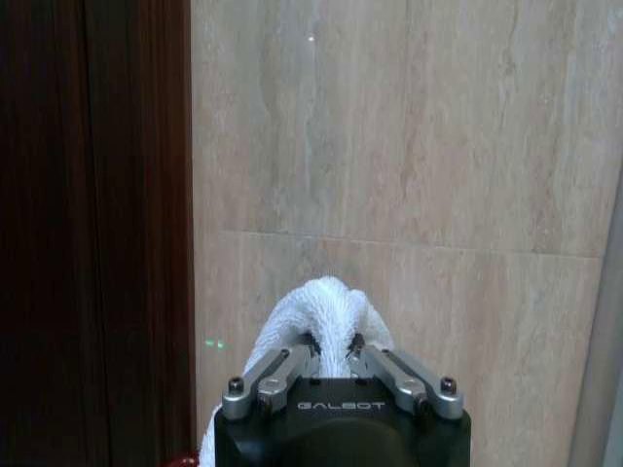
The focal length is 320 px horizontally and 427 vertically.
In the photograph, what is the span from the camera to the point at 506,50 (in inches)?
11.98

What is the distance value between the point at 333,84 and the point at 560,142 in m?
0.229

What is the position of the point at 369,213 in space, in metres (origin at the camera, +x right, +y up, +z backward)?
(0.056, 0.019, -0.325)

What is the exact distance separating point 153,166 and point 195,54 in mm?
94

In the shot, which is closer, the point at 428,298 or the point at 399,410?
the point at 399,410

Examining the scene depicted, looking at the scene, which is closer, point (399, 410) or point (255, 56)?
point (399, 410)

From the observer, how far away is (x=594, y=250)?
0.322 meters

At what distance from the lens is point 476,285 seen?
330 millimetres

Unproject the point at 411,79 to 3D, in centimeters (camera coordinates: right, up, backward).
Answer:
(9.5, 11.7, -31.0)

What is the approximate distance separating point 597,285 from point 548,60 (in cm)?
18.0

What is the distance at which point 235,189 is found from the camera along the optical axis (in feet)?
1.072

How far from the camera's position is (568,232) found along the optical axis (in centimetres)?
32.1

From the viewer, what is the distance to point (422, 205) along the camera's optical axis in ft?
1.059

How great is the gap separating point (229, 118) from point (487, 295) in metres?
0.299

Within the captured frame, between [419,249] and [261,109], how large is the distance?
19.3 cm

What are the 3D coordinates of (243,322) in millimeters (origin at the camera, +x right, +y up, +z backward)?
(-76, -68, -343)

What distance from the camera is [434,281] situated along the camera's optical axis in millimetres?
331

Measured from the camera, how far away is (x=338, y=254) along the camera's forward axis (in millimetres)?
331

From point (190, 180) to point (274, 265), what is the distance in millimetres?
109

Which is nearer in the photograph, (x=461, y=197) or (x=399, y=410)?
(x=399, y=410)

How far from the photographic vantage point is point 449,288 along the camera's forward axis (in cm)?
33.2
